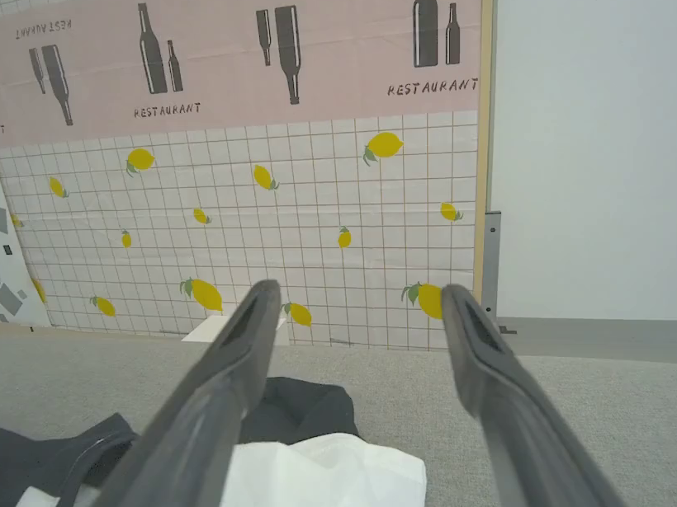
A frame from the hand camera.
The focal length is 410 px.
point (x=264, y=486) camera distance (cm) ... 24.2
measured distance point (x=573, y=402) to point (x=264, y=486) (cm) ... 27.2
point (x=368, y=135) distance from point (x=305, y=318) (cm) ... 48.0
